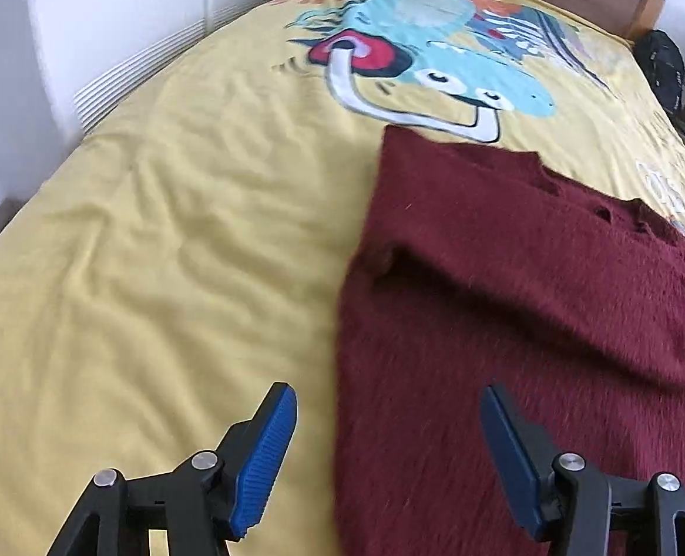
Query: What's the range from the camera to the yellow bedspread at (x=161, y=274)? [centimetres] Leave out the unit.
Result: 27.5
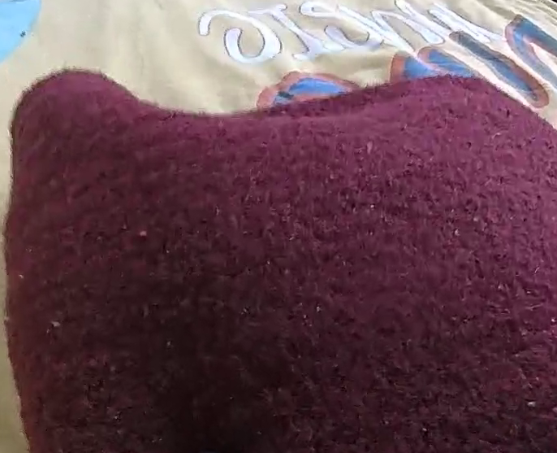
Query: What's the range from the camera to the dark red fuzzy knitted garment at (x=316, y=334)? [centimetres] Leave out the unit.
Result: 10.8
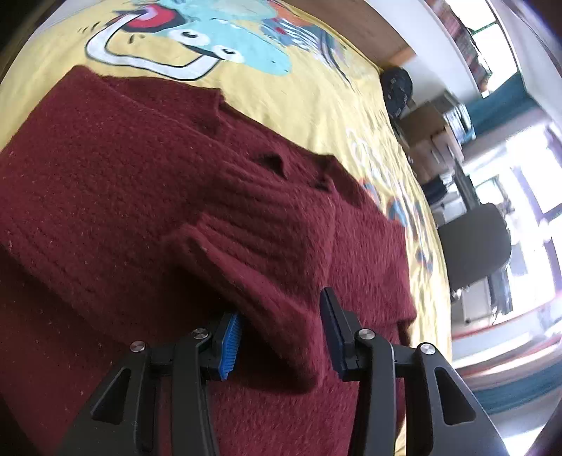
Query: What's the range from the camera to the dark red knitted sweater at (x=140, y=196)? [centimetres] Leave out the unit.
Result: 12.8
